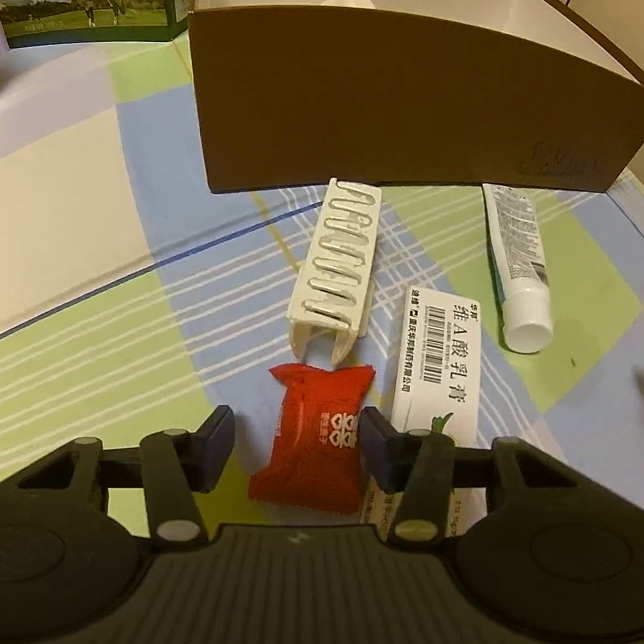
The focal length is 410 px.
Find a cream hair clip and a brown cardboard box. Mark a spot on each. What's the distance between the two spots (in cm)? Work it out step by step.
Cream hair clip: at (336, 268), depth ≈ 17.4 cm
Brown cardboard box: at (417, 107), depth ≈ 19.7 cm
Difference in the image plane ≈ 10.7 cm
Depth difference = 19.7 - 17.4 = 2.3 cm
Straight-line distance = √(difference in the image plane² + depth difference²) = √(10.7² + 2.3²) = 10.9 cm
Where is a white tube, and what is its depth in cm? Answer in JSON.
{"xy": [516, 268], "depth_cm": 21.1}
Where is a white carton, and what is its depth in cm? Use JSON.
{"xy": [439, 363], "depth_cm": 17.4}
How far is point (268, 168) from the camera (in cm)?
23.3
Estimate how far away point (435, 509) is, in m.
0.067
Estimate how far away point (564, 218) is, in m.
0.266
